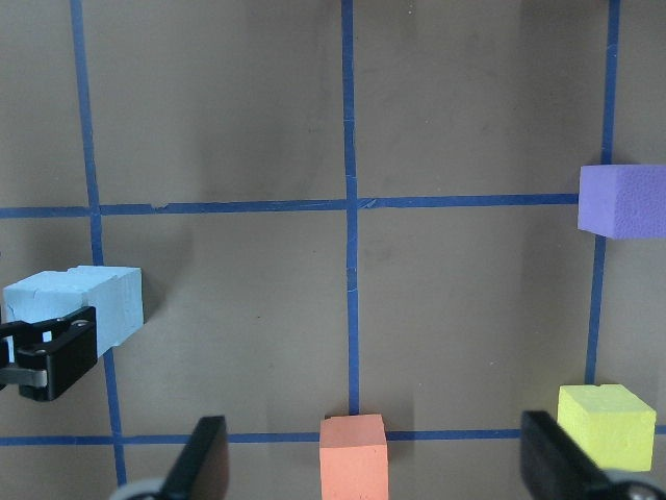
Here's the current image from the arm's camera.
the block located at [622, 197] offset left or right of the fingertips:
right: 22.0 centimeters
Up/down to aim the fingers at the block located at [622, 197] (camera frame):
up
